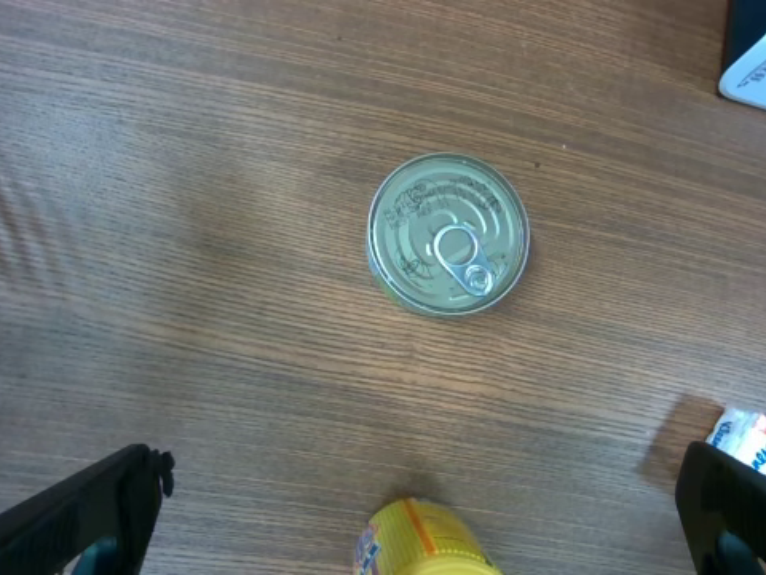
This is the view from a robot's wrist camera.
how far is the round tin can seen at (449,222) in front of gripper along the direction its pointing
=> It's 158 millimeters.
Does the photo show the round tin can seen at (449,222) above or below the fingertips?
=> The round tin can seen at (449,222) appears above the fingertips in the photo.
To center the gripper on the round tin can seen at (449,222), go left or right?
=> Right for the round tin can seen at (449,222).
